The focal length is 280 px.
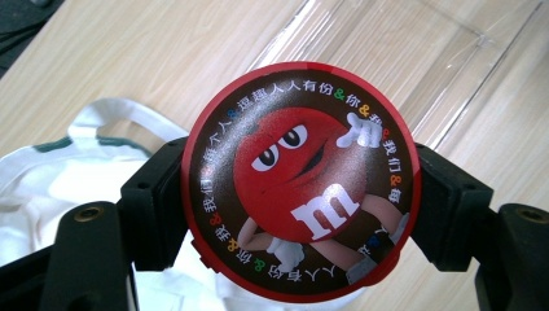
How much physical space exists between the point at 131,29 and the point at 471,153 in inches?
16.04

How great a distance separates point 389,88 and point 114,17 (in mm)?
335

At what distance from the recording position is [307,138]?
0.069 metres

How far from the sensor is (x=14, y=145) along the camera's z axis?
33.2 centimetres

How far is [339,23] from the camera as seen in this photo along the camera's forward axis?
31.5 centimetres

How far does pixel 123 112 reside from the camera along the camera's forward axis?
31.1 centimetres

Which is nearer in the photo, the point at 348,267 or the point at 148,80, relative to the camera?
the point at 348,267

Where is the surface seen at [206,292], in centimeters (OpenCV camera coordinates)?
(-7.1, 14.2, 29.1)

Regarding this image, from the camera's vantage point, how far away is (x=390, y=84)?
0.991 ft

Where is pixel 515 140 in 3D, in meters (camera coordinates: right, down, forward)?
(0.247, -0.016, 0.285)

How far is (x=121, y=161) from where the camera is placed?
0.266 m

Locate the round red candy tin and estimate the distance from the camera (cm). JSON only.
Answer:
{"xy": [301, 180], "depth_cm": 6.8}

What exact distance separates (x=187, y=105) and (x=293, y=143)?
0.278 m

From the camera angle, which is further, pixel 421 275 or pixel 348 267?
pixel 421 275

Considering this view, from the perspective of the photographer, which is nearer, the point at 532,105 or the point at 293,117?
the point at 293,117

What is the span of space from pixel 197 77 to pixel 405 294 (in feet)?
1.055

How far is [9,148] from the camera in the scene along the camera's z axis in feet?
1.091

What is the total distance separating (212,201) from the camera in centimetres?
7.0
